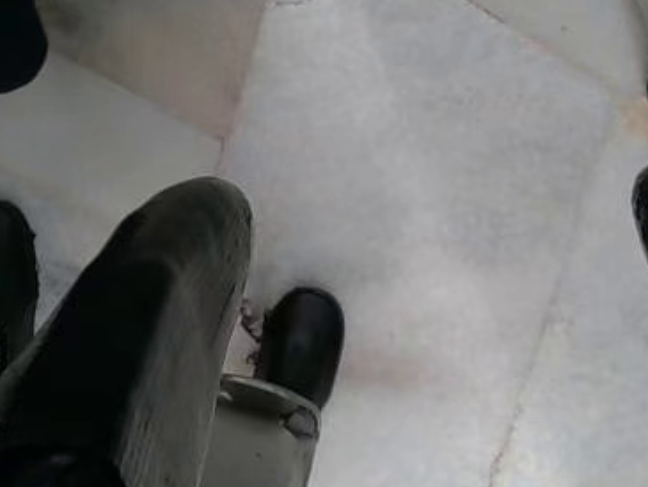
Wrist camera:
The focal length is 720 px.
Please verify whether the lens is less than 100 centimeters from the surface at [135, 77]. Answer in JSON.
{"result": true}

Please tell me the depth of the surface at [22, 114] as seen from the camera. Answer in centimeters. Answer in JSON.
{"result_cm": 64.0}

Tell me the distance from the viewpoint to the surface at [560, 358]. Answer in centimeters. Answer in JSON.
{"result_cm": 63.8}

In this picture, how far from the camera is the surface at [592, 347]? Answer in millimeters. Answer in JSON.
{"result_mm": 635}

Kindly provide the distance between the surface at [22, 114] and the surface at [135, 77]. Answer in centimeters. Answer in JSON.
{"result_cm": 10.8}

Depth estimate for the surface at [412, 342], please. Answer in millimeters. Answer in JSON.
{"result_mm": 643}

